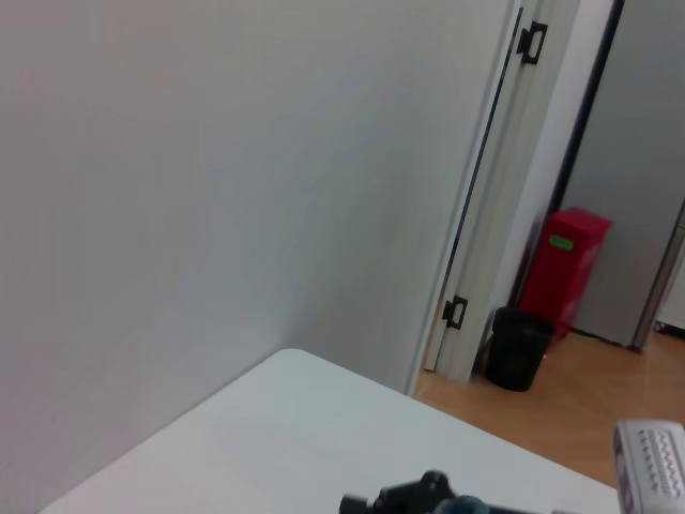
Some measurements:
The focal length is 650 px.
**Which side of centre, left or right, is the only one the part of the red bin at <563, 269> is absent from?
A. right B. left**
B.

**To slide the red bin at <563, 269> away from the centre of the photo, which side of it should you push on, left or right?
A. left B. right**
A.

